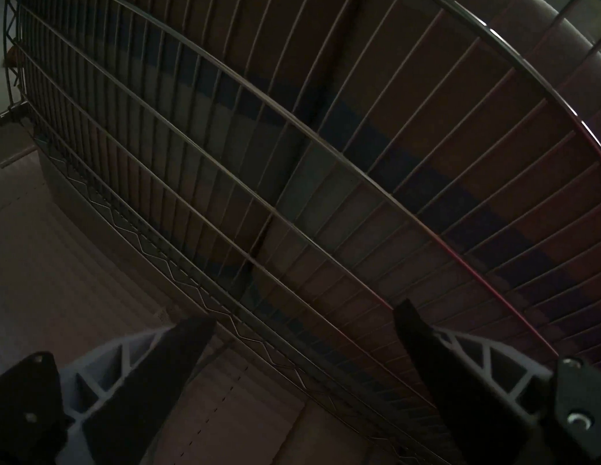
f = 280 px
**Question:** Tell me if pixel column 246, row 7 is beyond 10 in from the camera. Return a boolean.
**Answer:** False

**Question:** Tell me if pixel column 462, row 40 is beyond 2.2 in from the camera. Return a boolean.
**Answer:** True

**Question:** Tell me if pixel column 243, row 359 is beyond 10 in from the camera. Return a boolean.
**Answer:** True

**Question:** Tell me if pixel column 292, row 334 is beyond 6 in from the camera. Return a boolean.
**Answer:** True

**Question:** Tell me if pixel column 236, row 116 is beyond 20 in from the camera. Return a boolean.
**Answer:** False

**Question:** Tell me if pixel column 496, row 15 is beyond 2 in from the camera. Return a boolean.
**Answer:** True

